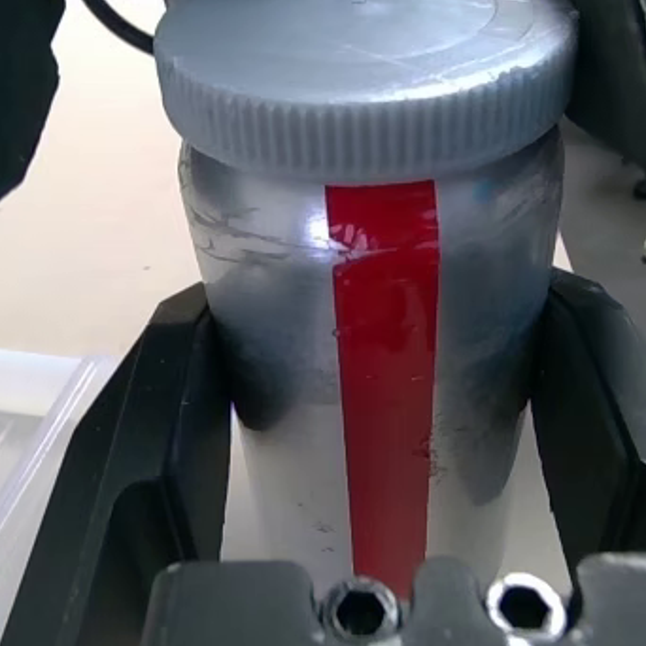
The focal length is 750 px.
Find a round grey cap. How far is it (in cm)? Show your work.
Position in the image: (365, 65)
Opposite edges: (157, 64), (573, 64)
Size in the image = 573 - 157 = 416 px
True size ≈ 4.8 cm
Distance from the camera = focal length × true size / size in the image = 750 × 4.8 / 416 = 8.7 cm
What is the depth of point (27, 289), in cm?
34.6
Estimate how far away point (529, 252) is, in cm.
9.3
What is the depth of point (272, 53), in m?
0.084
